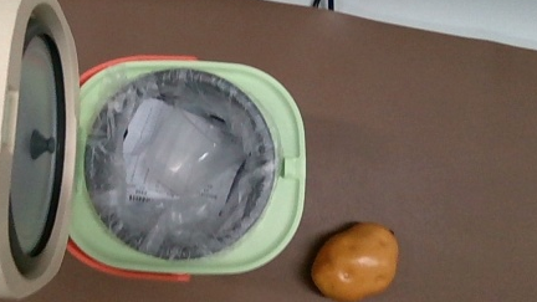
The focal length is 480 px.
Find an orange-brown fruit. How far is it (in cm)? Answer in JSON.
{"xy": [356, 264], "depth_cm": 46.1}
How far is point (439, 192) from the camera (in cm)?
52.3
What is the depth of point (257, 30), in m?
0.548
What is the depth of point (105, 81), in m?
0.361
